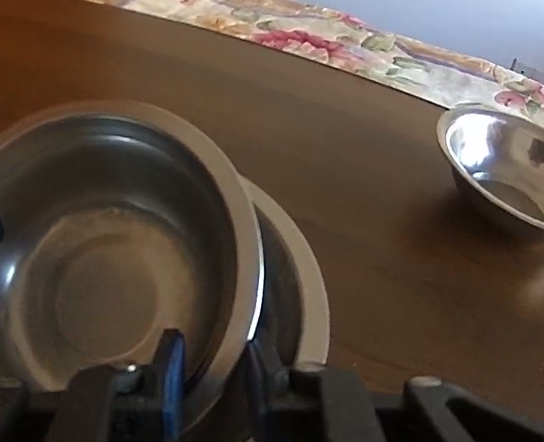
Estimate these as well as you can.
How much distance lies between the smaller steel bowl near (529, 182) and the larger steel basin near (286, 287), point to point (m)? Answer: about 0.268m
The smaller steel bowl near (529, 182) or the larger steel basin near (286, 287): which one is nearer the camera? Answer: the larger steel basin
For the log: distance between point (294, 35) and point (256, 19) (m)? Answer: about 0.123m
